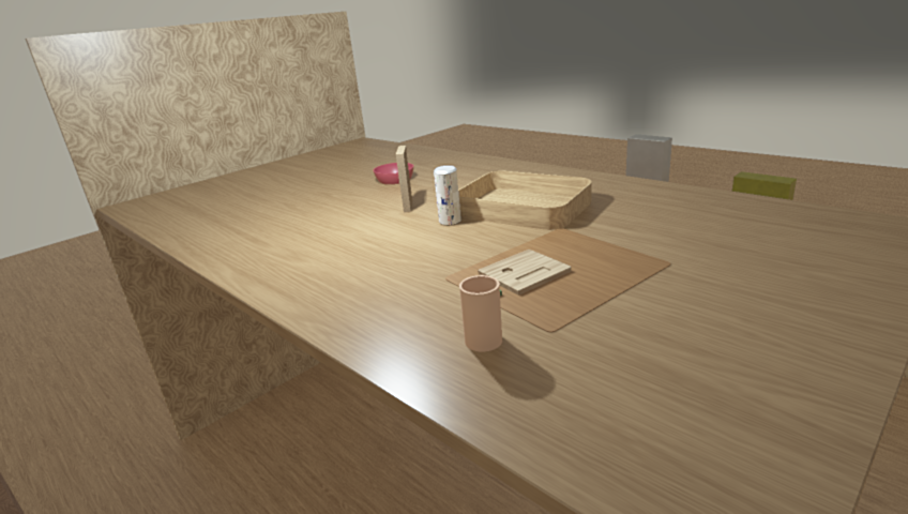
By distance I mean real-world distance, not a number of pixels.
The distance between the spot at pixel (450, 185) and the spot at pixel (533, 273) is 34.8 centimetres.
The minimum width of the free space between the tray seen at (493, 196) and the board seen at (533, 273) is 13.6 centimetres.
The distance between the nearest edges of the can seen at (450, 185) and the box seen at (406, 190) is 11.4 centimetres.
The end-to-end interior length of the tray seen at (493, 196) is 28.8 centimetres.
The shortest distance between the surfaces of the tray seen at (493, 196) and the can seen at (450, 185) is 1.0 centimetres.
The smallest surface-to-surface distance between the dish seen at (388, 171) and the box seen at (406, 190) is 16.7 centimetres.
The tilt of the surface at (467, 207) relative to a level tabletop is 90°.
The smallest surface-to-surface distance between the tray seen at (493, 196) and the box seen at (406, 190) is 12.2 centimetres.
